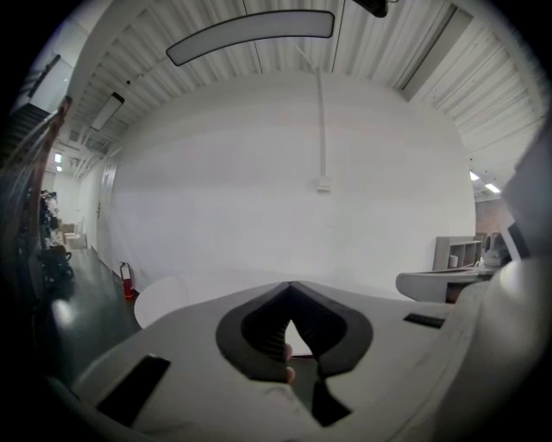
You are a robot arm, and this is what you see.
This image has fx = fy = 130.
If I'm looking through this camera, how far away is the spot at (379, 154)? Measure in metres.

0.744 m

Say the depth of the spot at (242, 193). Measure in metres.

0.810 m

Find the depth of the spot at (254, 197). Measure in metres.

0.804 m

How much distance separates the camera from the spot at (170, 221)? Measure in metres.

0.831 m

What's the distance from my viewpoint to the spot at (331, 185)? Measure in metres.

0.771 m

